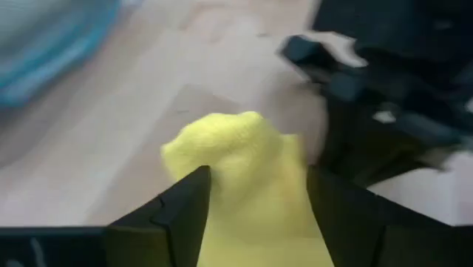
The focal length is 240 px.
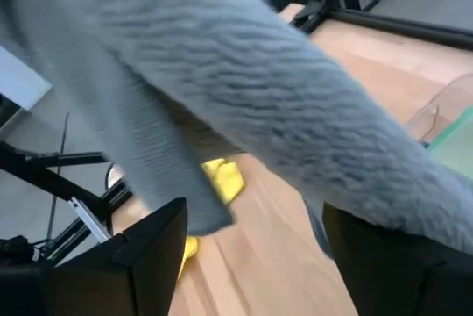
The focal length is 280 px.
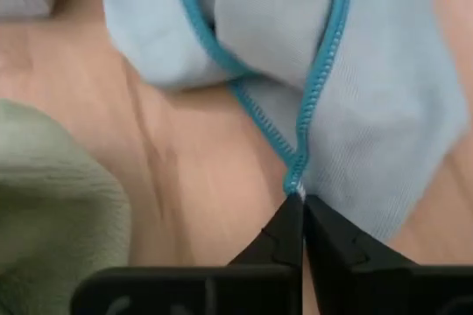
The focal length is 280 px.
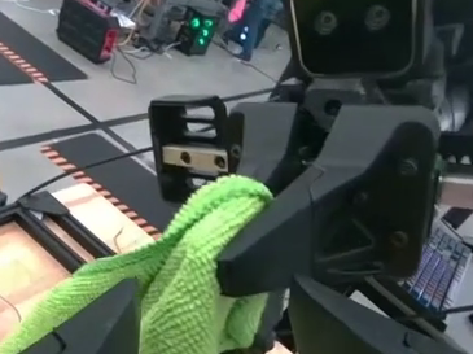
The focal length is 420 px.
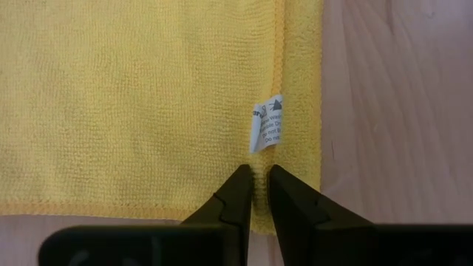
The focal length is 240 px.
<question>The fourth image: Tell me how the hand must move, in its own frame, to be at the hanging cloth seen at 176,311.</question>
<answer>0.4 inches to the left, 0.1 inches down and 0.1 inches back, relative to the hand.</answer>
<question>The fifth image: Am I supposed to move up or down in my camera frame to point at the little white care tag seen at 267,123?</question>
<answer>Needs to go up.</answer>
